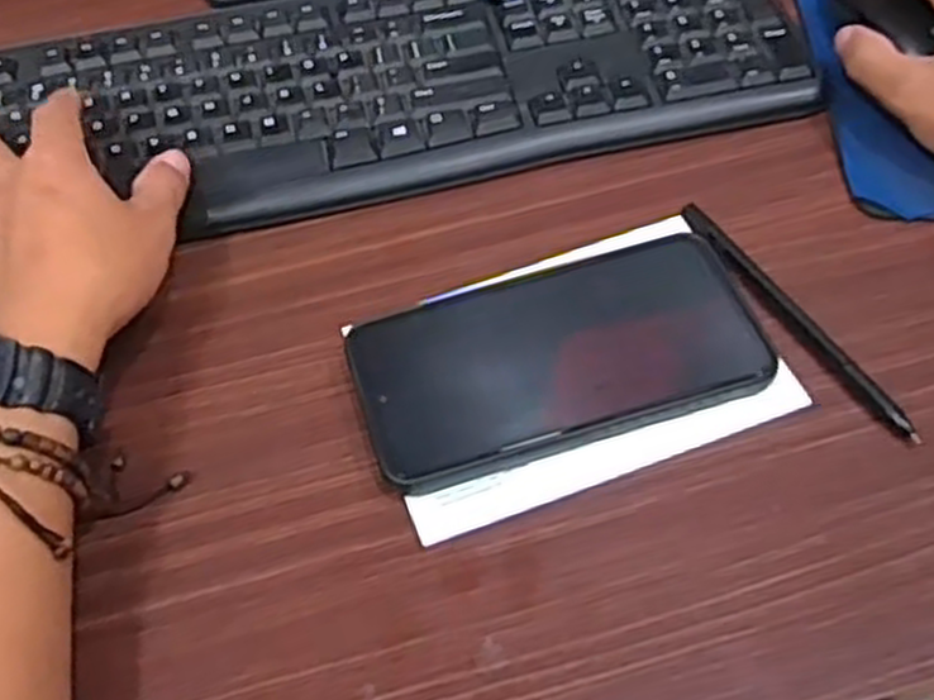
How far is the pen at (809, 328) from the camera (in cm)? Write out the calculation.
Edge pixels: (683, 208), (917, 442)
Actual size across the view ≈ 13.8 cm
Apparent size = sqrt((917 - 683)^2 + (442 - 208)^2) = 331 px
Focal length ≈ 1010 px
Depth = focal length * actual size / apparent size = 1010 * 13.8 / 331 = 42.1 cm
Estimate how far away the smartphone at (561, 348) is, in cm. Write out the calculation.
Edge pixels: (361, 416), (744, 299)
Actual size across the view ≈ 16.3 cm
Apparent size = sqrt((744 - 361)^2 + (416 - 299)^2) = 400 px
Depth = focal length * actual size / apparent size = 1010 * 16.3 / 400 = 41.2 cm
